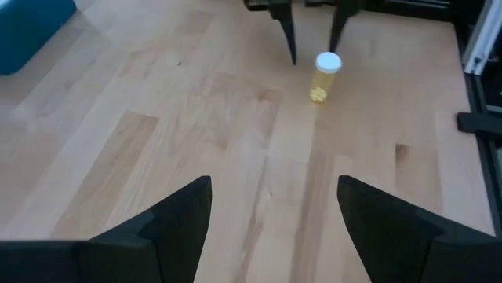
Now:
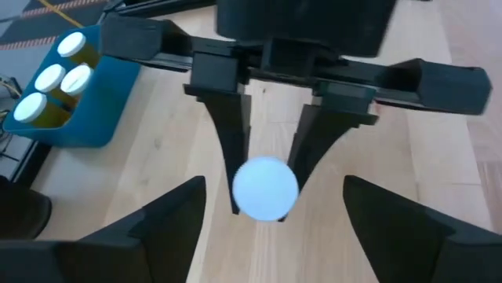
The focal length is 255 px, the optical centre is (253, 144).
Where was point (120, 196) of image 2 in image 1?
[13, 122]
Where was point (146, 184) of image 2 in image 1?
[44, 117]
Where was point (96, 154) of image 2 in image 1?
out of view
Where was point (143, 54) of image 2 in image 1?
moved
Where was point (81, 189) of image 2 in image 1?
out of view
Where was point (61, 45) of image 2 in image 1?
out of view
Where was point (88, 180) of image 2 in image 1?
out of view
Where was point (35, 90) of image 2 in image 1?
out of view
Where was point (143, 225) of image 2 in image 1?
on the gripper
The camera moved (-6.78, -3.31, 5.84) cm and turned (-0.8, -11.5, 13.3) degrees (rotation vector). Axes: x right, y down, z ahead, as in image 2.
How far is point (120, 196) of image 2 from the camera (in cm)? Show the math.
In image 1: (13, 122)
Lens distortion: small
With the camera's turn undone = (13, 122) rotated by (0.8, 11.5, -13.3) degrees = (96, 164)
Parallax in y = 164 − 196 = -32 px
Pixels from centre = 164 − 144 = 20 px
Depth = (focal length × move down − pixels from centre × move ahead) / parallax = (255 × (-3.31) − 20 × 5.84) / (-32) = (-844.05 − 116.8) / (-32) = -960.85 / (-32) = 30.0 cm
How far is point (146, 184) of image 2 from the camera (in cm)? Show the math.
In image 1: (44, 117)
Lens distortion: small
With the camera's turn undone = (44, 117) rotated by (0.8, 11.5, -13.3) degrees = (117, 154)
Parallax in y = 154 − 184 = -30 px
Pixels from centre = 154 − 144 = 10 px
Depth = (focal length × move down − pixels from centre × move ahead) / parallax = (255 × (-3.31) − 10 × 5.84) / (-30) = (-844.05 − 58.4) / (-30) = -902.45 / (-30) = 30.1 cm
